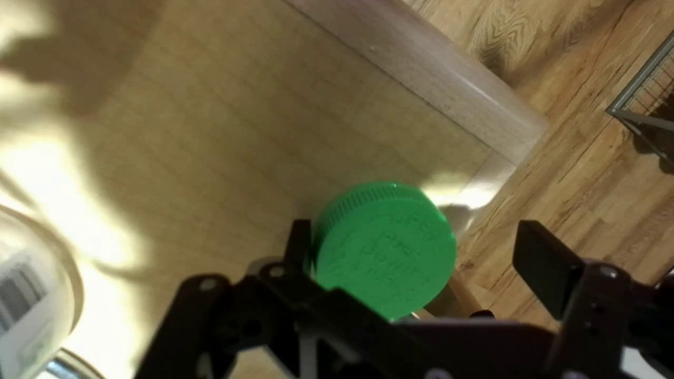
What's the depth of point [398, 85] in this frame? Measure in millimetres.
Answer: In camera coordinates, point [398, 85] has a depth of 146 millimetres.
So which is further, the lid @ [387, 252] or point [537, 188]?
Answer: From the camera's viewpoint, the farther of the lid @ [387, 252] and point [537, 188] is point [537, 188].
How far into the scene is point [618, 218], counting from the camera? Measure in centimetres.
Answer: Point [618, 218] appears at a camera distance of 124.6 centimetres.
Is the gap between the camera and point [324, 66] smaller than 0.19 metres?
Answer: Yep
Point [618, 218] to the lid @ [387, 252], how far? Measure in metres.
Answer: Taking depth into account, point [618, 218] and the lid @ [387, 252] are 1.409 metres apart.
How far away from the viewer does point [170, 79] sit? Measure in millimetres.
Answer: The distance from the camera to point [170, 79] is 132 millimetres.
